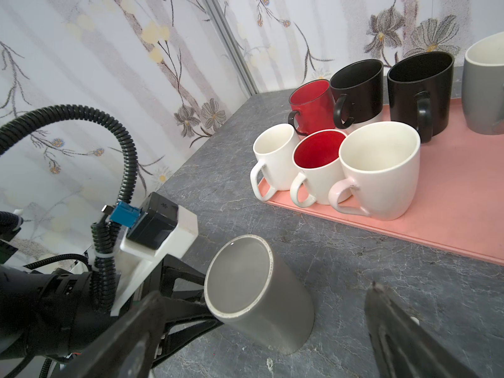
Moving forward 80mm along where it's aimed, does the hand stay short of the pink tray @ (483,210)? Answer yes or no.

Yes.

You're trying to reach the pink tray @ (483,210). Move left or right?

Right.

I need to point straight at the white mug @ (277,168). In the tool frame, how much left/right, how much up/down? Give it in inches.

Right by 1.1in; down by 2.3in.

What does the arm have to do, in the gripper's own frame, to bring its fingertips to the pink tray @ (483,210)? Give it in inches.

Right by 9.9in; down by 2.0in; forward by 5.5in.

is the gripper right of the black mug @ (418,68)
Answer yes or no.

No.

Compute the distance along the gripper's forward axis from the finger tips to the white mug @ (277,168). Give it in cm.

27.4cm.

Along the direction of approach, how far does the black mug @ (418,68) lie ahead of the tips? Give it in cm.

31.4cm.

